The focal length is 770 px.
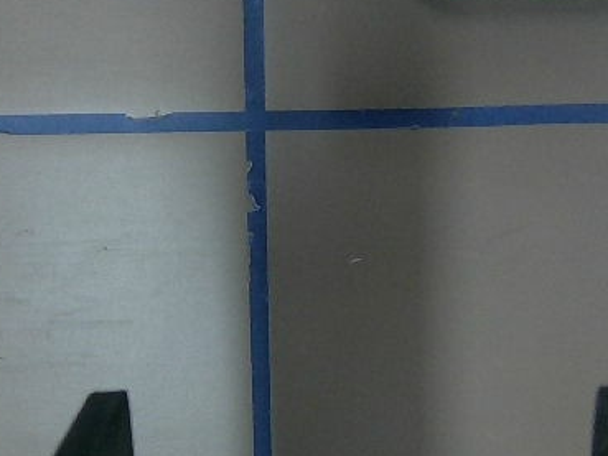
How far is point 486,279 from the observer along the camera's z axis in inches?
16.23

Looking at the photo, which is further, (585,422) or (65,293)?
(585,422)

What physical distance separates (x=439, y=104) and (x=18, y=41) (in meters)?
0.21

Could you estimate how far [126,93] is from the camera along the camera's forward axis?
1.251 ft

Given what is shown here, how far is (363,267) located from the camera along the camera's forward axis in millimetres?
408

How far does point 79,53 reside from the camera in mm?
376

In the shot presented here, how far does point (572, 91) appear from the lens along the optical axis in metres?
0.39

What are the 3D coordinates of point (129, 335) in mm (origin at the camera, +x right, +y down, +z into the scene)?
(-93, 57, 413)

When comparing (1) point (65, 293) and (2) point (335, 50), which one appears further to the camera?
(1) point (65, 293)

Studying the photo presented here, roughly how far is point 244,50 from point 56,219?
0.425 ft

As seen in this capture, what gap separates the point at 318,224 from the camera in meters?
0.40

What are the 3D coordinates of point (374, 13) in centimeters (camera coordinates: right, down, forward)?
(3.5, -10.5, 37.6)

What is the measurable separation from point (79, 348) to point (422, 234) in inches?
7.57

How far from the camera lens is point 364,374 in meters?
0.42

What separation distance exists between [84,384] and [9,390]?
4.1 cm

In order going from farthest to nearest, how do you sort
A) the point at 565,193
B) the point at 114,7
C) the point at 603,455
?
the point at 565,193
the point at 114,7
the point at 603,455

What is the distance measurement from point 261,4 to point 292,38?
22mm

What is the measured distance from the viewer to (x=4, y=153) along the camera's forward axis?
386mm

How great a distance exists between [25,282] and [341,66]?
0.20 metres

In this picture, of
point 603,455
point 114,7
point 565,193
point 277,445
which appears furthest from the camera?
point 277,445

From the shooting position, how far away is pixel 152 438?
428mm

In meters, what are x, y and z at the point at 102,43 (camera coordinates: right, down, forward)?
(-0.098, -0.090, 0.375)

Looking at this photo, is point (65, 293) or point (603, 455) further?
point (65, 293)
